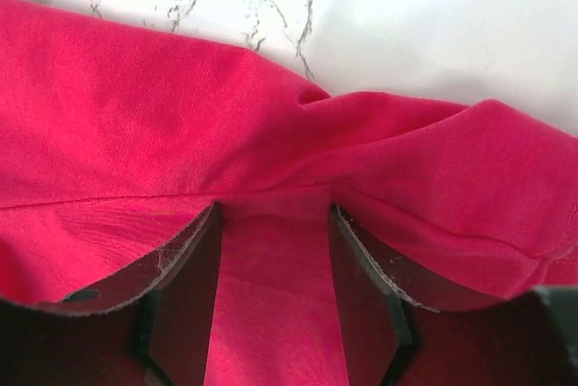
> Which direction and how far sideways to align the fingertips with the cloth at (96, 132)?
Just about 0.060 m left.
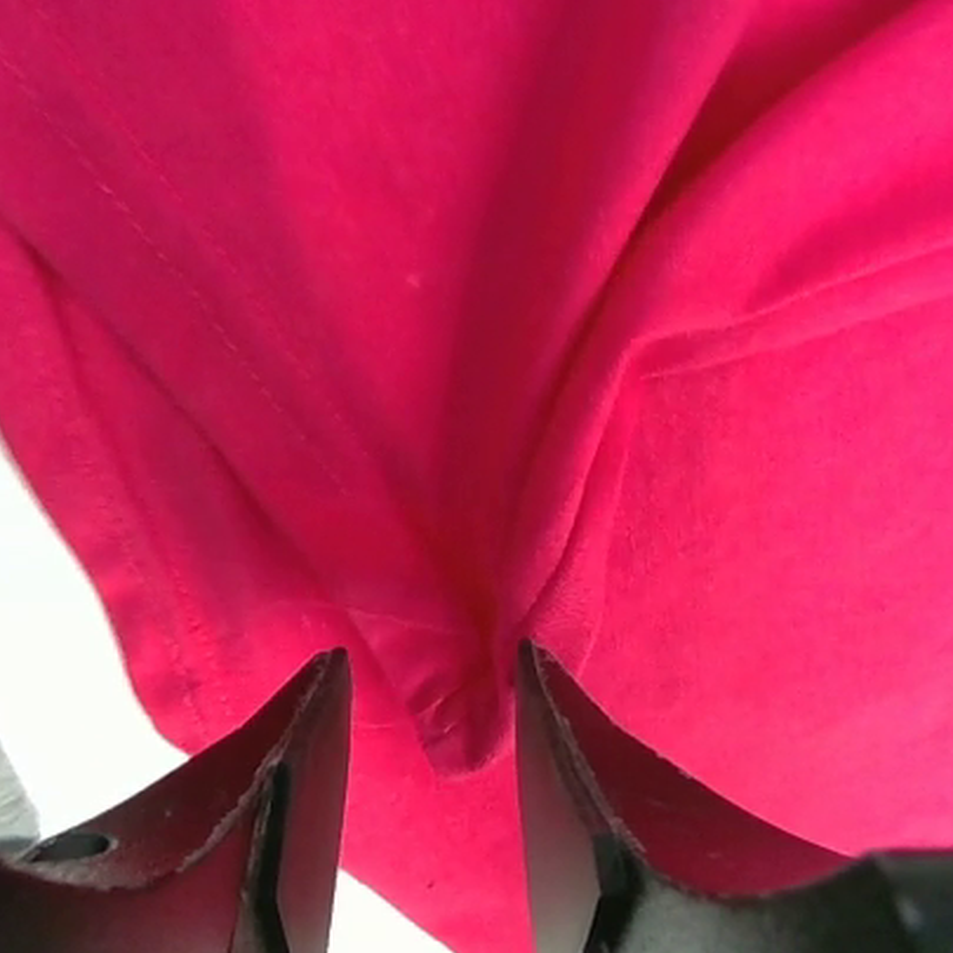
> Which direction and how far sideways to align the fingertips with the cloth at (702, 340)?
Just about 0.044 m right.
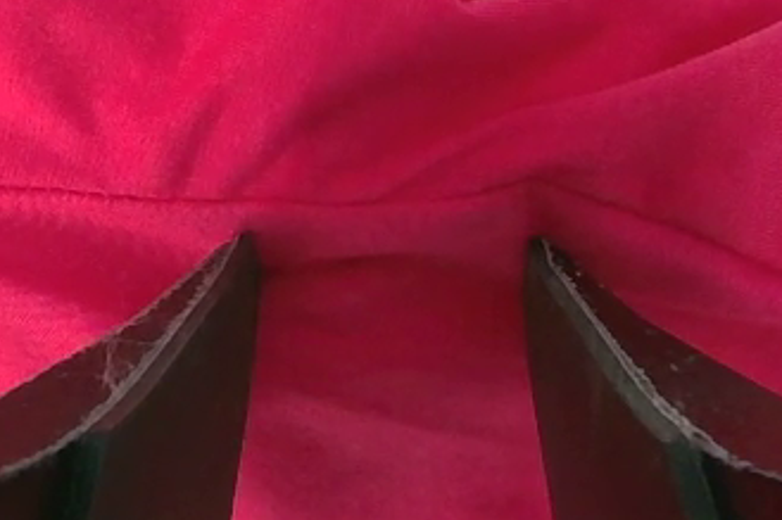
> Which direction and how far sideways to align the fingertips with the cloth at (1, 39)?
Just about 0.057 m left.
